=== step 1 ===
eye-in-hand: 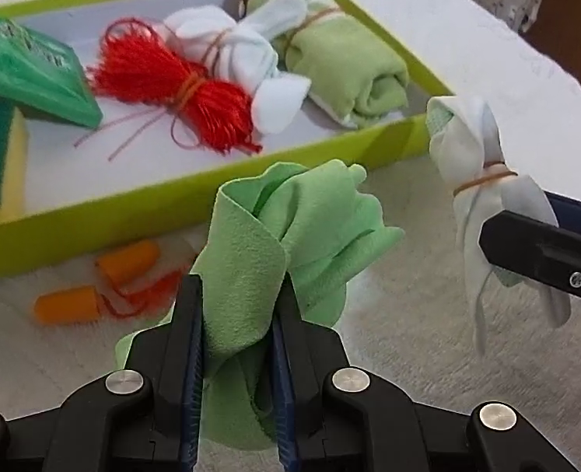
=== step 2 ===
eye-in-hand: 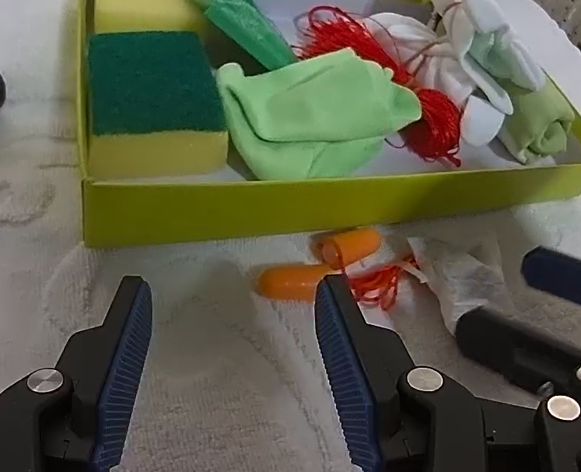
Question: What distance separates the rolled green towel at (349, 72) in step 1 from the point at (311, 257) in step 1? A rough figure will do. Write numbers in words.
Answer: One hundred thirty-three millimetres.

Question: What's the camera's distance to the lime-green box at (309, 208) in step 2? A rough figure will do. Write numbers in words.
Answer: One hundred sixty-two millimetres.

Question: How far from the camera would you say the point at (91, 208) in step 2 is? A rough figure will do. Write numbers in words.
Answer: One hundred twenty-eight millimetres.

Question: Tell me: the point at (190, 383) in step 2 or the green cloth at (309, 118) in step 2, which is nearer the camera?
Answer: The point at (190, 383) in step 2.

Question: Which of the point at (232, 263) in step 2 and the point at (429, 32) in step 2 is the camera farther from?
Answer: The point at (429, 32) in step 2.

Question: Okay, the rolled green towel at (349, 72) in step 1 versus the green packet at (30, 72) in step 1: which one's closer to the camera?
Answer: The green packet.

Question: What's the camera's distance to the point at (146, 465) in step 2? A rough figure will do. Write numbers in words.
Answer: One hundred twenty-one millimetres.

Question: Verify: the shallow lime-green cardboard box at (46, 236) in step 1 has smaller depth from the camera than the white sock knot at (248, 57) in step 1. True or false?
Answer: True.

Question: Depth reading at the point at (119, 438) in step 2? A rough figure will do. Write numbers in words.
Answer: Seventy-nine millimetres.

